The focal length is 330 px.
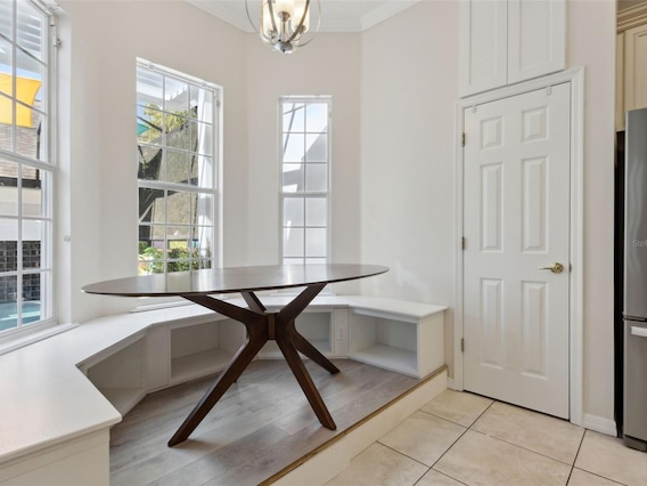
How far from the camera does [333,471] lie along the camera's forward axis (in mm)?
1709

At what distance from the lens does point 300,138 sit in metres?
3.37

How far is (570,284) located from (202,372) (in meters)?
2.70

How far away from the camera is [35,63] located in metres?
2.03

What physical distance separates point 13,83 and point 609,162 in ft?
12.0

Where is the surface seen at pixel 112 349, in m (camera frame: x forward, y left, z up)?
(1.86, 1.24, -0.63)

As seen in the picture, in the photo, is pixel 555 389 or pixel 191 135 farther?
pixel 191 135

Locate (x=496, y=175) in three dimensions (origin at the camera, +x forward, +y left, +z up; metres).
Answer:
(2.52, -1.30, 0.51)

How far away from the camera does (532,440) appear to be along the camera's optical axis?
2.03 meters

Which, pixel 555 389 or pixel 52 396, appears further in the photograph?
pixel 555 389

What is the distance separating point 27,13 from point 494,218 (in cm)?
347

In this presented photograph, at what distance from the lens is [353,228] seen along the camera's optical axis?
10.9 feet

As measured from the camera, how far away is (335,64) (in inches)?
130

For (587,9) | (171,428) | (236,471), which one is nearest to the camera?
(236,471)

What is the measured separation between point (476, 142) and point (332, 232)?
1.49 metres

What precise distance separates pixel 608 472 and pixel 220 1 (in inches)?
172

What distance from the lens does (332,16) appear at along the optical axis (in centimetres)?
317

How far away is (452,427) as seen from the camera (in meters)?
2.18

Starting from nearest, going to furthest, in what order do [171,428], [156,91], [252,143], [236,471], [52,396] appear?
[52,396] < [236,471] < [171,428] < [156,91] < [252,143]

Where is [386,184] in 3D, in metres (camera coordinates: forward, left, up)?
(3.14, -0.60, 0.56)

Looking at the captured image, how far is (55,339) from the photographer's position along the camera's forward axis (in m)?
1.91

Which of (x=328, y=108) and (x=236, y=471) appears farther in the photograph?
(x=328, y=108)

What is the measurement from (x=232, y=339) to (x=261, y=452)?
136 centimetres
